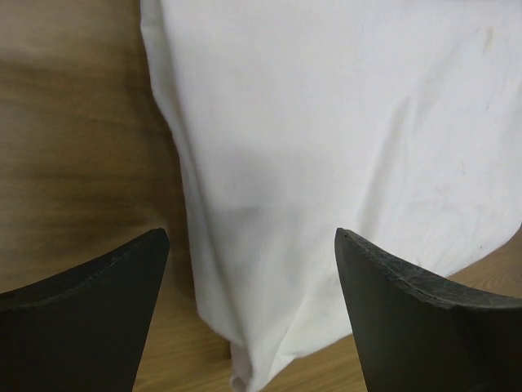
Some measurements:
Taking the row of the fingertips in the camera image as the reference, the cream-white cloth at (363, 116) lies above it.
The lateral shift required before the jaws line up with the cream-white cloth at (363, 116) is 0.07 meters right.
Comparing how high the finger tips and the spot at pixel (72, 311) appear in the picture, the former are higher.
